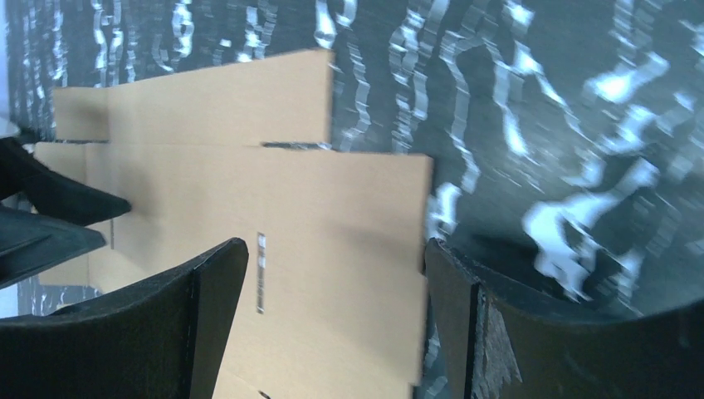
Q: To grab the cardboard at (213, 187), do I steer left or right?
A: left
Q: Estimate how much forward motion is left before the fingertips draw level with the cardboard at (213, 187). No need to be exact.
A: It's 11 centimetres.
